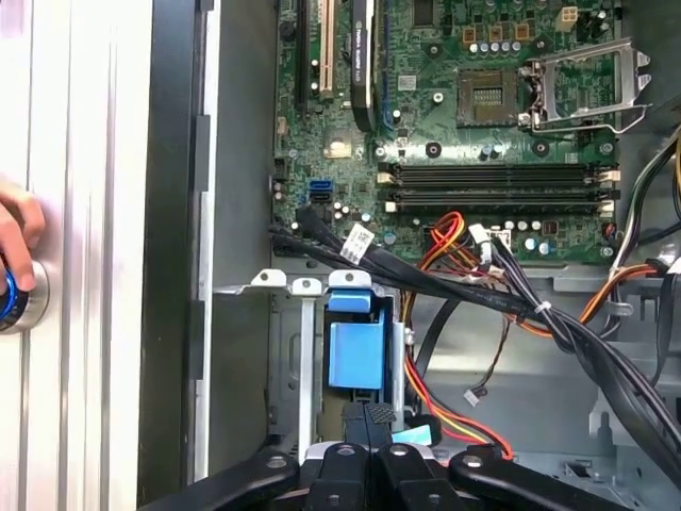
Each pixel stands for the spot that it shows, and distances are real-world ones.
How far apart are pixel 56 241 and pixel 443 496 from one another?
1.310 feet

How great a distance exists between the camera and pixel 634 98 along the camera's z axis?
10.49 inches

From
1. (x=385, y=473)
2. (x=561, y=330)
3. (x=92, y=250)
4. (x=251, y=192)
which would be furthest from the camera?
(x=92, y=250)

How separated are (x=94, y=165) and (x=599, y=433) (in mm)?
433

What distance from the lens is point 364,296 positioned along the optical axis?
0.559 ft

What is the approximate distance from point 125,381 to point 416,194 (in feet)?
0.94

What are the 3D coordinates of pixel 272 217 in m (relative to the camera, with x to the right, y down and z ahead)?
(-0.049, -0.032, 0.322)

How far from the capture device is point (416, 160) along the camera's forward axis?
12.23 inches

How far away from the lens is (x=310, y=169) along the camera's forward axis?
31.9cm

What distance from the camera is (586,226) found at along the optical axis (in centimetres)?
29.3

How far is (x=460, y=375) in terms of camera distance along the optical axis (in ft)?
1.04

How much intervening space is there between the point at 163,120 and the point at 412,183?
0.592ft

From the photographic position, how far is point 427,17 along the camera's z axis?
12.35 inches

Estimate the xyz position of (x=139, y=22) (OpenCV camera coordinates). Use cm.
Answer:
(-17.4, -20.9, 36.8)

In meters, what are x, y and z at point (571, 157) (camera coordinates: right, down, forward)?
(0.165, -0.073, 0.295)

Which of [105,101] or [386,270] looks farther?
[105,101]

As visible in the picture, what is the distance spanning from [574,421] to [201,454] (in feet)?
0.88

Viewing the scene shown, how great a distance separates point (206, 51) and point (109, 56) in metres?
0.26

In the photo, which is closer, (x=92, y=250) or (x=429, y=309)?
(x=429, y=309)

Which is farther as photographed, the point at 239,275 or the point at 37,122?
the point at 37,122

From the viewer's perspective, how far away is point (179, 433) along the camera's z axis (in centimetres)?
16.5

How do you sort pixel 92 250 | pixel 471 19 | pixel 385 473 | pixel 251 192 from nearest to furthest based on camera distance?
pixel 385 473
pixel 251 192
pixel 471 19
pixel 92 250

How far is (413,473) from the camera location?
0.333ft
